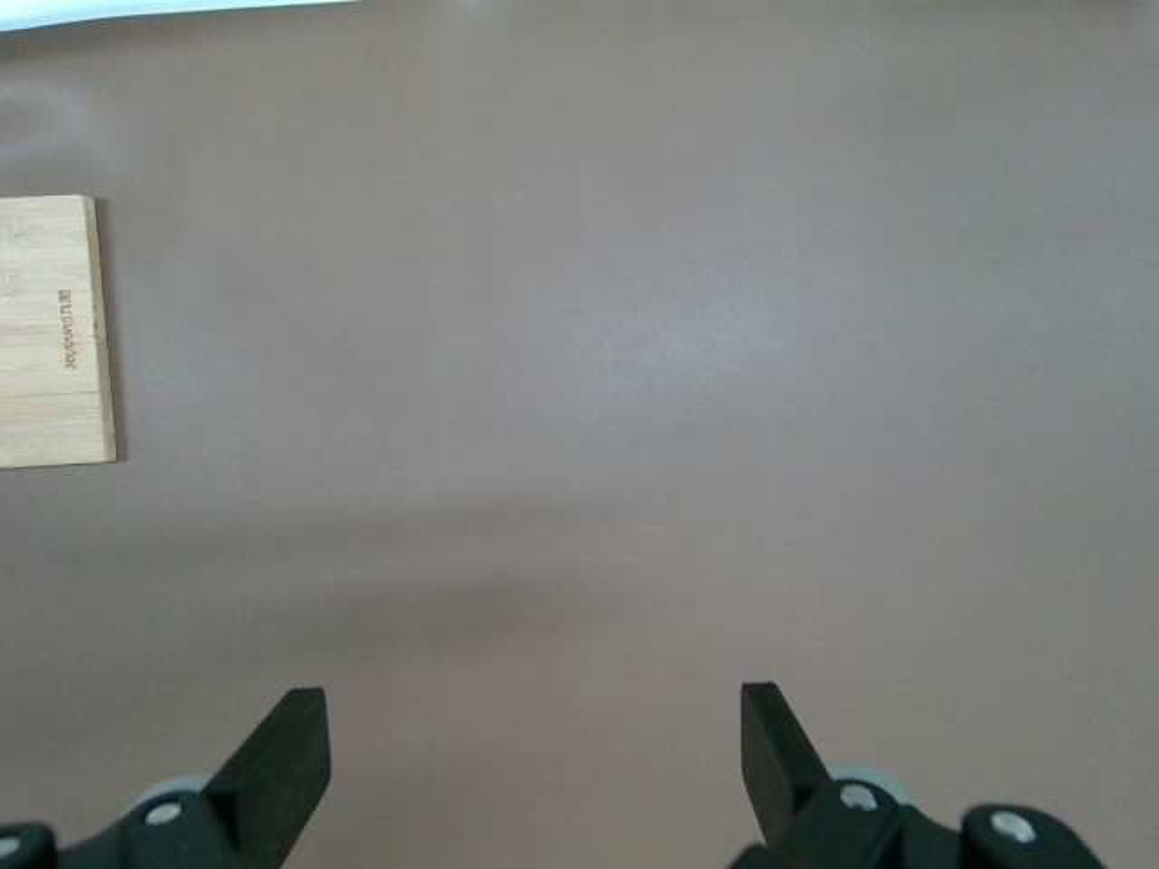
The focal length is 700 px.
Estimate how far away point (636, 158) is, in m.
0.628
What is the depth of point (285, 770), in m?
0.135
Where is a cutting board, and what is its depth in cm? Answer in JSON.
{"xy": [55, 353], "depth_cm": 62.4}
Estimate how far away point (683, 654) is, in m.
0.650
